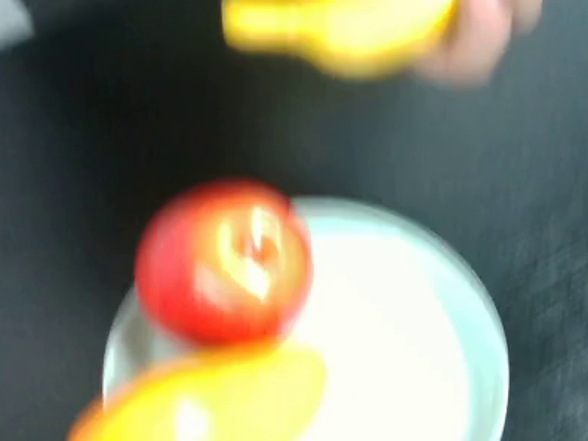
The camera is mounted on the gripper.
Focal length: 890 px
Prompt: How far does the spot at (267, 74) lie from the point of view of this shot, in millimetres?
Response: ~502 millimetres

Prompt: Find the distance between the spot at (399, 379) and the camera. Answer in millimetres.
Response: ~401 millimetres

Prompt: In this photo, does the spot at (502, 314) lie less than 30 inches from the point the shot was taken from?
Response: yes

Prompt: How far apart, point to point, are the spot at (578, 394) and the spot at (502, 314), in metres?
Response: ~0.049 metres

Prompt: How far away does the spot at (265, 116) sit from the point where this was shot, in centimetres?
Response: ~48.8 centimetres

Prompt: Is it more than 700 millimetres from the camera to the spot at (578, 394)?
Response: no

